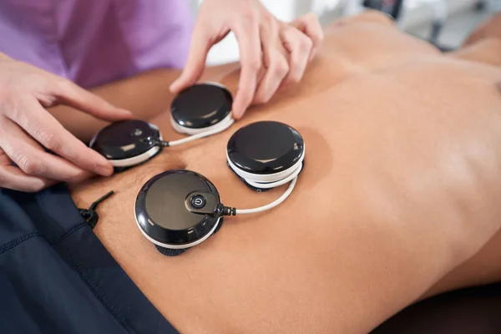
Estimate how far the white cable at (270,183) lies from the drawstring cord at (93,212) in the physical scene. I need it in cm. 13.1 cm
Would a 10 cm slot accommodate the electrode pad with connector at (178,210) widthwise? yes
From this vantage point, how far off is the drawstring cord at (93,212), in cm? 41.7 cm
